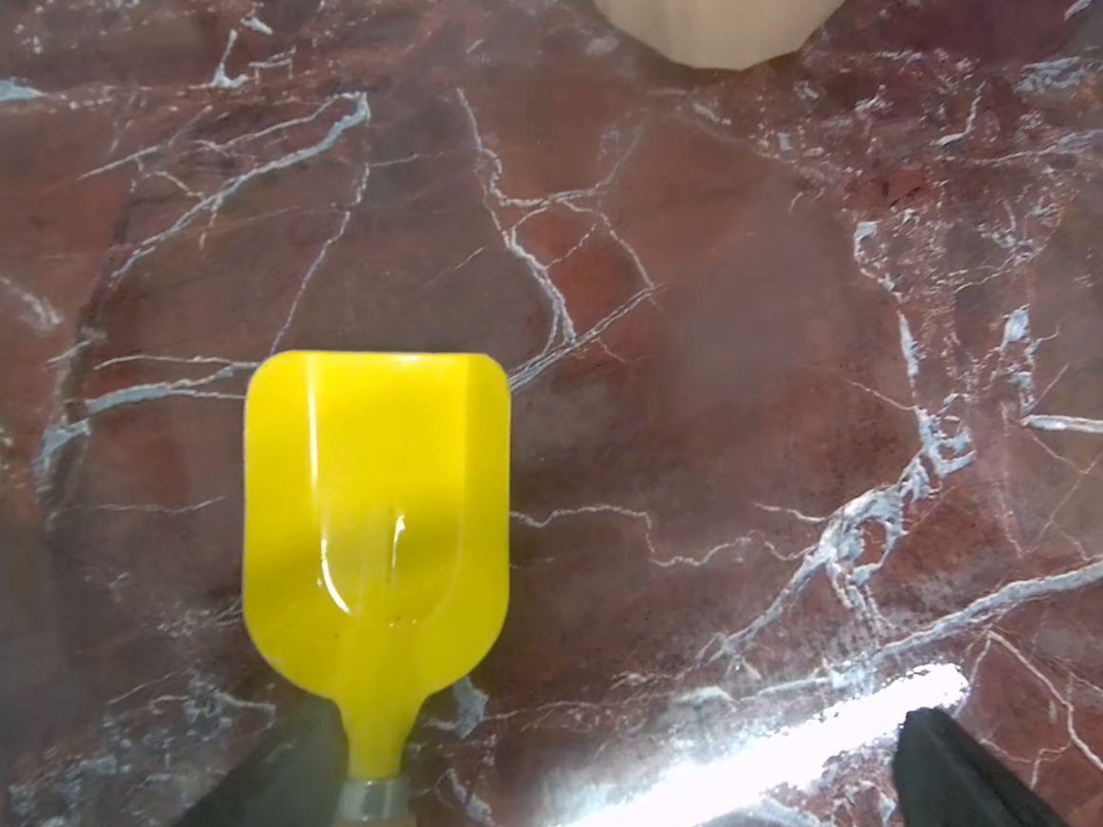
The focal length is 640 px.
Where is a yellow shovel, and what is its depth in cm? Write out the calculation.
Position in the image: (377, 435)
Edge pixels: (259, 649), (487, 651)
Apparent size = √((487 − 259)² + (651 − 649)²) = 228 px
Actual size ≈ 5.7 cm
Depth = focal length × actual size / apparent size = 640 × 5.7 / 228 = 16.0 cm
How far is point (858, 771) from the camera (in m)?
0.19
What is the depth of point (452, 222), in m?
0.21
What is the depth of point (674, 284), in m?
0.22
